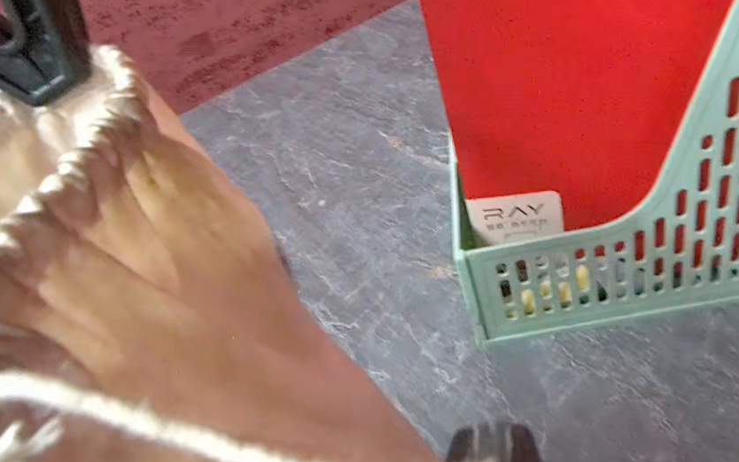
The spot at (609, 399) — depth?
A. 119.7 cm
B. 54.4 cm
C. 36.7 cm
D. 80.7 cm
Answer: C
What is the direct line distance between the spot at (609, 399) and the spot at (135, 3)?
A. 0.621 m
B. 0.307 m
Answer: A
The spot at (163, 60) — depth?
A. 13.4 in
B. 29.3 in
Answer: B
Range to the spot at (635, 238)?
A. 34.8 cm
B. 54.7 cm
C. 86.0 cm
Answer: A
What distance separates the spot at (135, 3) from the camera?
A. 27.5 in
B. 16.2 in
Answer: A
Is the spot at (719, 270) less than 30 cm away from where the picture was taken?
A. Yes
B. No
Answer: B
